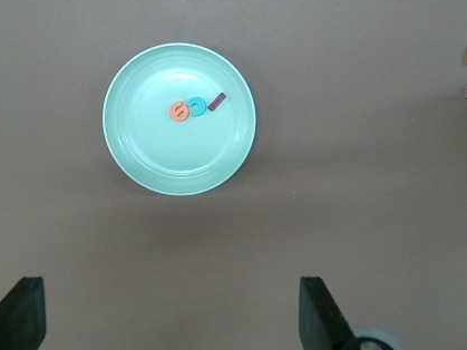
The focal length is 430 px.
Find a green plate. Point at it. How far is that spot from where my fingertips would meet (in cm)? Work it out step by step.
Where the fingertips would meet: pixel (173, 286), depth ≈ 16.4 cm
Green plate: pixel (183, 157), depth ≈ 57.8 cm
Ahead = object depth − fingertip depth = 57.8 − 16.4 = 41.4 cm
Right of the fingertips ≈ -1.3 cm
Down from the fingertips ≈ -1.6 cm
Straight-line distance = √(ahead² + right² + down²) = √(41.4² + (-1.3)² + (-1.6)²) = 41.5 cm
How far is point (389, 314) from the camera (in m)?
0.608
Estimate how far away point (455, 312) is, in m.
0.606
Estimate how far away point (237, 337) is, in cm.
61.7
